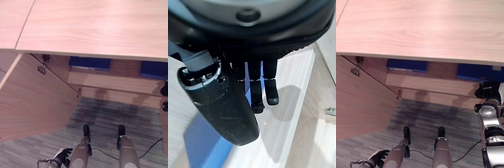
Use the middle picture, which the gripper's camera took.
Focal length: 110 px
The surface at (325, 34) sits 19.0 cm from the camera.
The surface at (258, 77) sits 13.8 cm from the camera.
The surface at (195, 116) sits 35.5 cm from the camera.
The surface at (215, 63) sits 5.1 cm from the camera.
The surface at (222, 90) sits 5.5 cm from the camera.
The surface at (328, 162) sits 36.3 cm from the camera.
